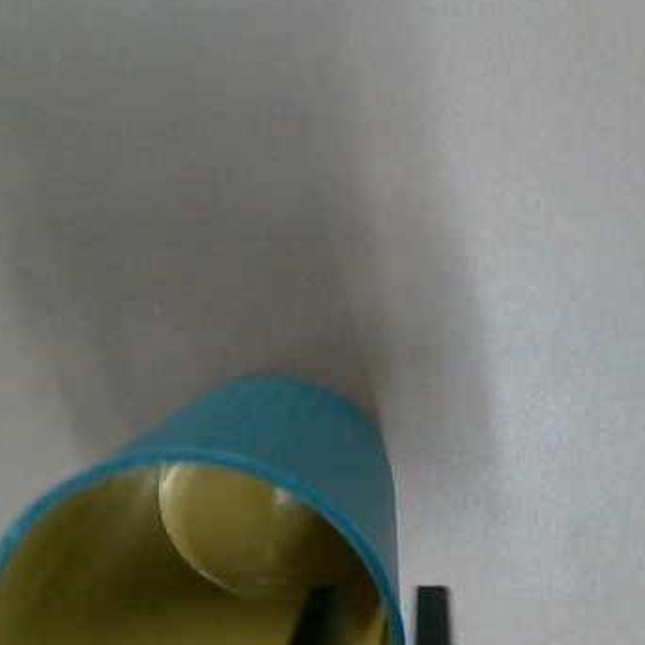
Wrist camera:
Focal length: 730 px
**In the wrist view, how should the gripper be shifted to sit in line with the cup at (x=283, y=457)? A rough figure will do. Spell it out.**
Twenty millimetres to the left and forty millimetres up.

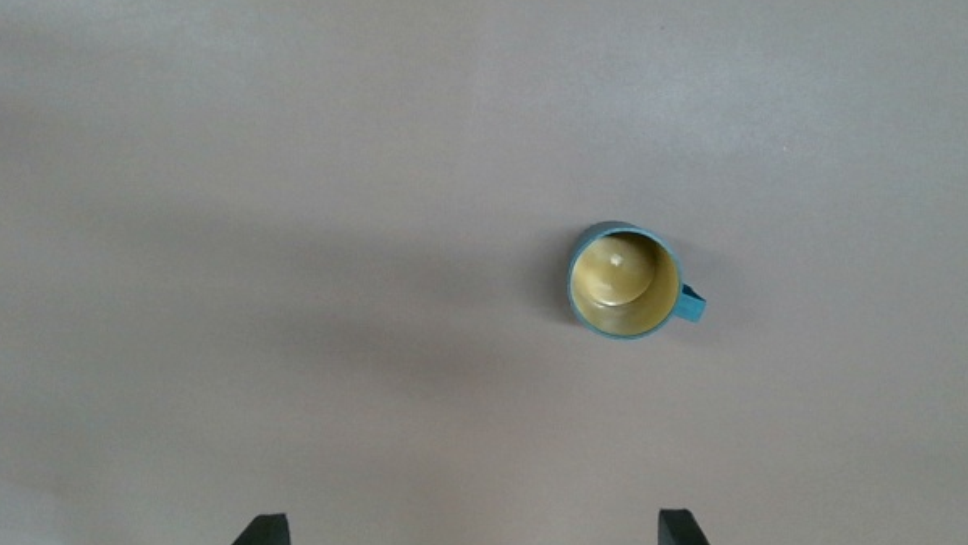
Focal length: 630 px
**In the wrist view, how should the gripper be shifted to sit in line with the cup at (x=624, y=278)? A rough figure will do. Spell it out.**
One hundred seven millimetres to the right and thirty millimetres up.

